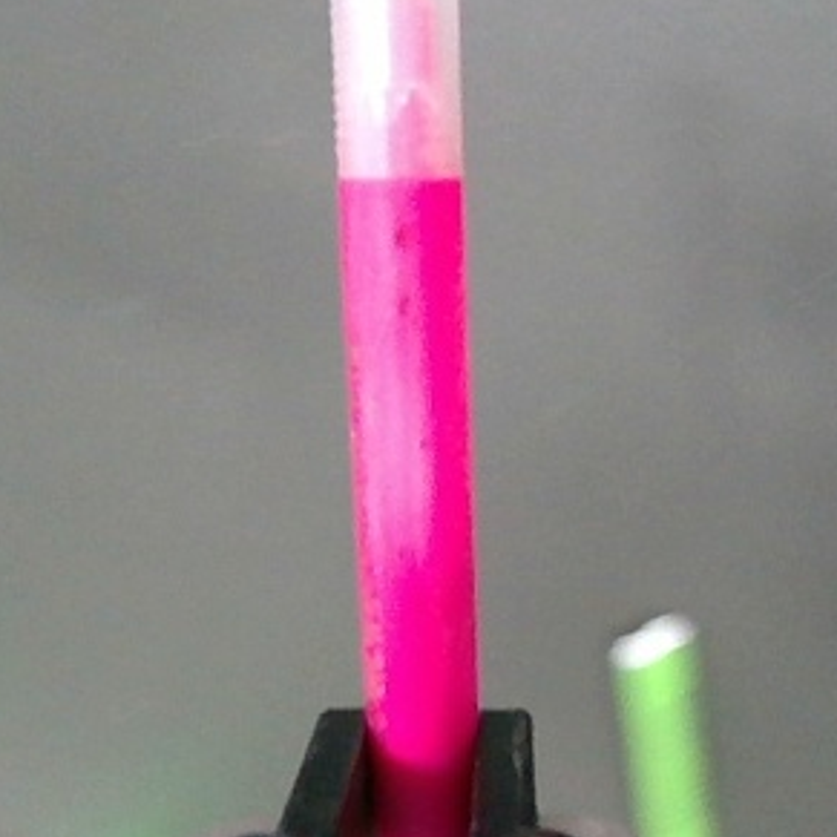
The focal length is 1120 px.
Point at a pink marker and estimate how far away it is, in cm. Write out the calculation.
Pixel: (406, 481)
Opposite edges: (346, 381), (470, 377)
Span in pixels = sqrt((470 - 346)**2 + (381 - 377)**2) = 124 px
Physical span ~ 1.5 cm
Depth = focal length * physical span / span in pixels = 1120 * 1.5 / 124 = 13.5 cm
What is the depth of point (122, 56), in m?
0.35
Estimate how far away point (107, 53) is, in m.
0.35
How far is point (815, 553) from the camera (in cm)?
34.5
